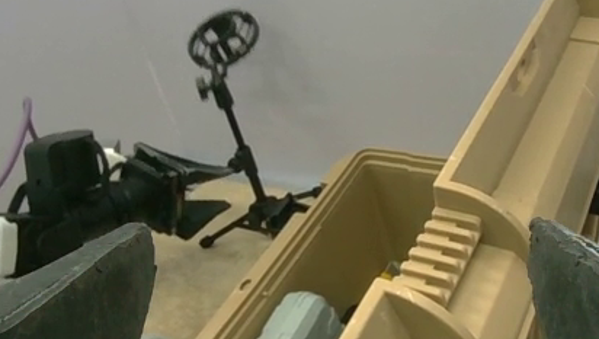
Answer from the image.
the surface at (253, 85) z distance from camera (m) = 0.931
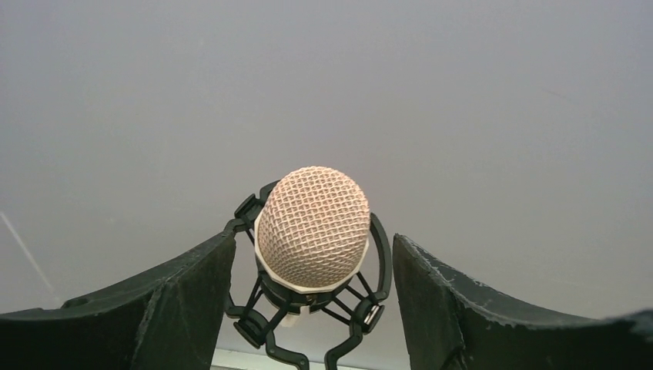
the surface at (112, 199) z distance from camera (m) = 0.270
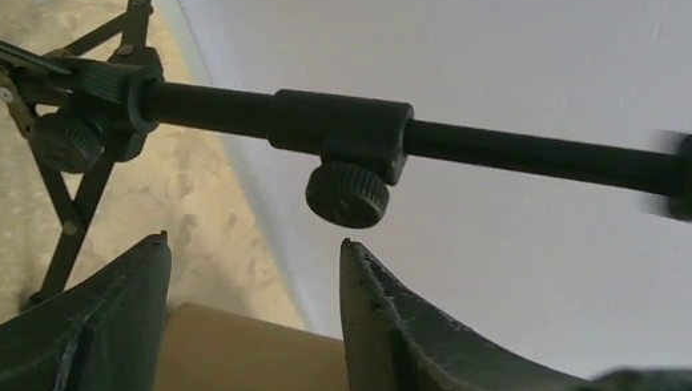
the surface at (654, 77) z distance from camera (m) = 0.278
